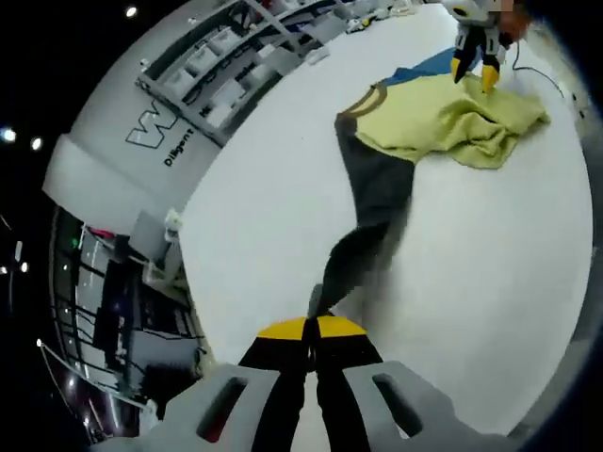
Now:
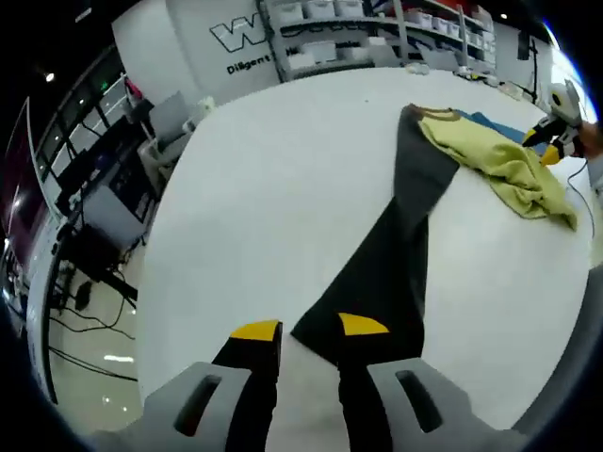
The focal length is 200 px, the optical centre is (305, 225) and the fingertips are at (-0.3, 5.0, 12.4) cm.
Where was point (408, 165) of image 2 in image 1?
[369, 203]
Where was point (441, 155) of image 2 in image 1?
[393, 161]
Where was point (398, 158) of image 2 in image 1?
[355, 195]
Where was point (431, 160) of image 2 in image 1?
[387, 176]
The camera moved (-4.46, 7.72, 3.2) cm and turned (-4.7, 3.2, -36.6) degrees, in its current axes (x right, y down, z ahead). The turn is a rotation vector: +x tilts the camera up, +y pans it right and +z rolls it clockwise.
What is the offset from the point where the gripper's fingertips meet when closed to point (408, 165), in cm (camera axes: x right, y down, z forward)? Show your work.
Match in image 1: (369, 203)
Lens distortion: too large to triangulate
Depth ≈ 22.0 cm
Right of the camera ≈ 13.0 cm
Down from the camera ≈ -7.6 cm
From the fingertips = (right, down, depth) - fingertips = (13.0, -7.6, 22.0) - (-0.3, 5.0, 12.4) = (13.3, -12.6, 9.6) cm
Between the fingers? no
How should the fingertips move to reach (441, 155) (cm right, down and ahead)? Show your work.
Match in image 1: (393, 161)
Lens distortion: too large to triangulate
Depth ≈ 21.8 cm
Right of the camera ≈ 18.9 cm
Down from the camera ≈ -9.6 cm
From the fingertips = (right, down, depth) - fingertips = (18.9, -9.6, 21.8) - (-0.3, 5.0, 12.4) = (19.2, -14.6, 9.4) cm
Between the fingers? no
